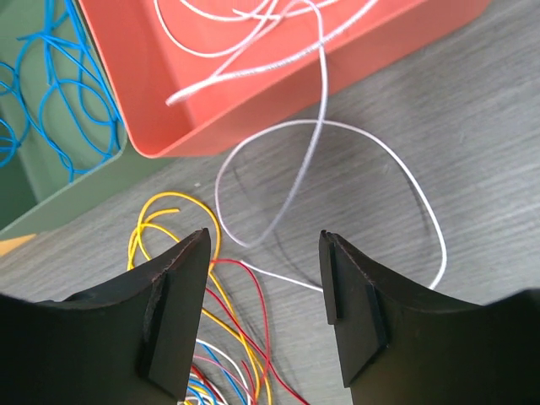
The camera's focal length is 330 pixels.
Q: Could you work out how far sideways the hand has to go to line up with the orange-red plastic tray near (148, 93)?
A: Something like 70 millimetres left.
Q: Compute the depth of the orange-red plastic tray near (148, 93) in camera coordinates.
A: 194 millimetres, roughly.
